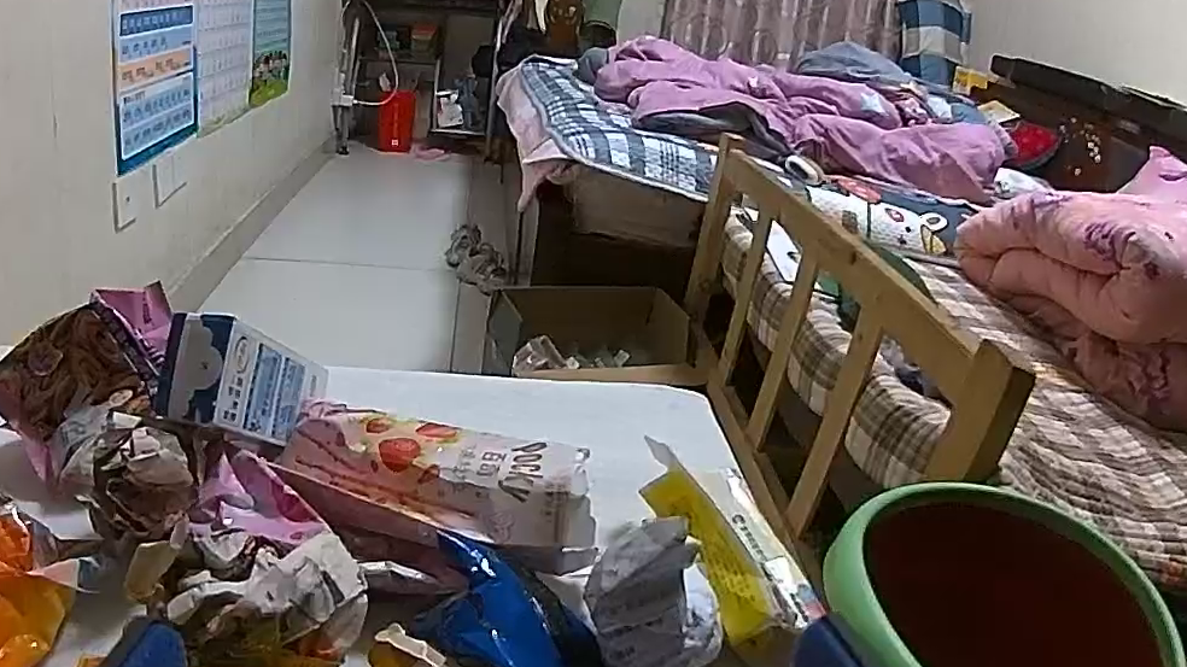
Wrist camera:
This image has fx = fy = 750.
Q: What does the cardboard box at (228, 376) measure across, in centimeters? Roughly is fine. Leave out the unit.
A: 5
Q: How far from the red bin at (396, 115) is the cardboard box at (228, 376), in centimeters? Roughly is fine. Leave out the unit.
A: 295
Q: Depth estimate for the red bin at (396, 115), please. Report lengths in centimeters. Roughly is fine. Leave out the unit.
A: 299
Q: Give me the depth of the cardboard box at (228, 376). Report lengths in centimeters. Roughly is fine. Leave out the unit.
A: 33
